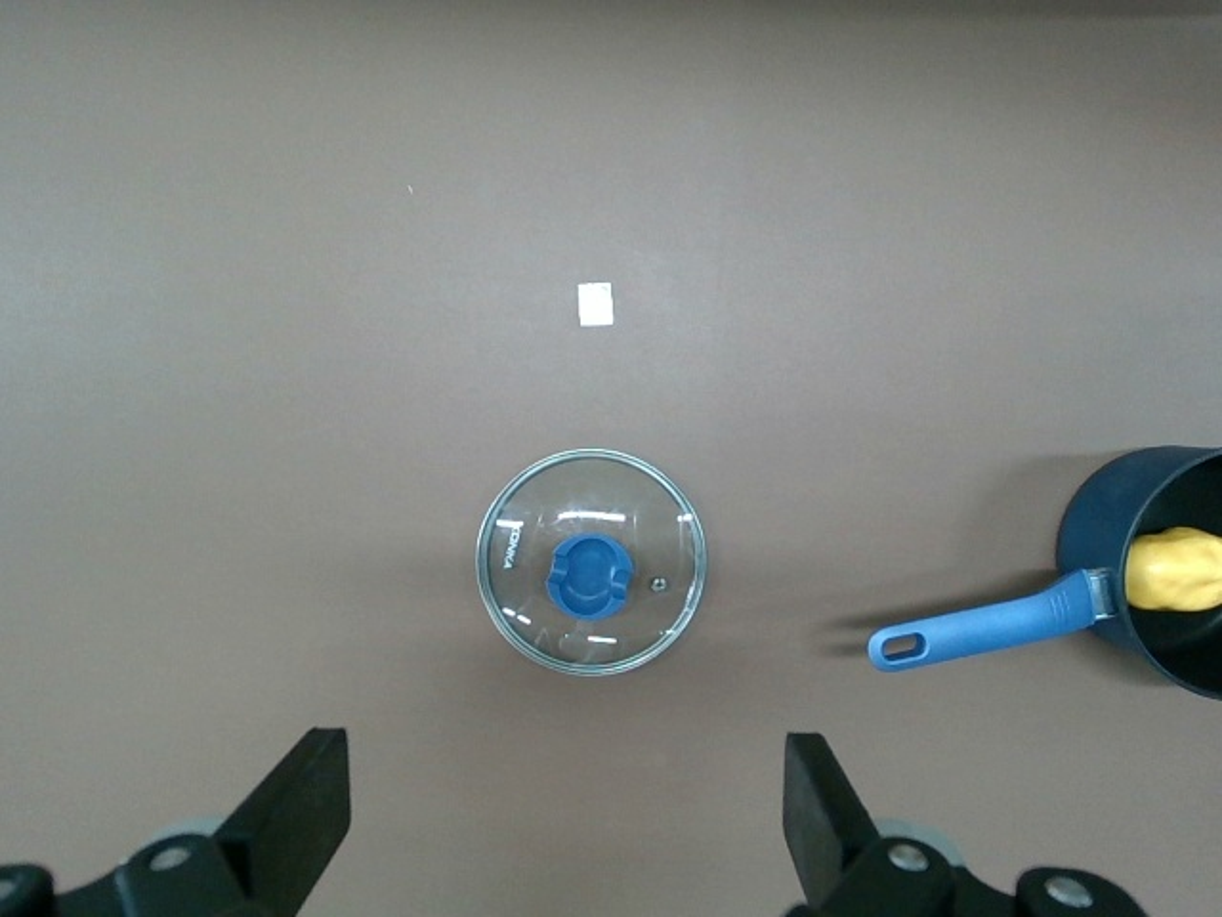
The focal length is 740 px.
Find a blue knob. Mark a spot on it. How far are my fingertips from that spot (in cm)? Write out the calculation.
Where the fingertips would meet: pixel (570, 746), depth ≈ 16.4 cm
Blue knob: pixel (592, 564), depth ≈ 54.3 cm
Ahead = object depth - fingertip depth = 54.3 - 16.4 = 37.9 cm
Right of the fingertips ≈ -0.7 cm
Down from the fingertips ≈ 0.9 cm
Distance = √(ahead² + right² + down²) = √(37.9² + (-0.7)² + 0.9²) = 37.9 cm
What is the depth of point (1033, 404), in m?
0.558
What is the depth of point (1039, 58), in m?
0.529
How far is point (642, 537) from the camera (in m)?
0.567
